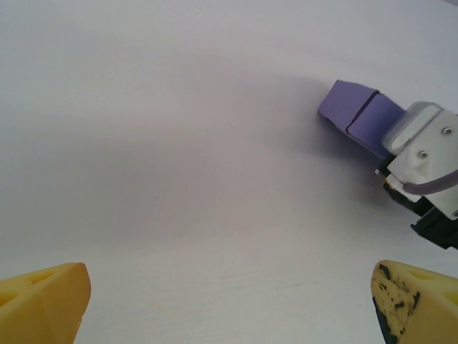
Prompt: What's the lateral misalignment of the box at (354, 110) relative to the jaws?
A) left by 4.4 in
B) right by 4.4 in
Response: B

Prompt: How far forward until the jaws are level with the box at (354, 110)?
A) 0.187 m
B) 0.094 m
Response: A

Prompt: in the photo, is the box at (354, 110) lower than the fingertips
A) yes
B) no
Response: B

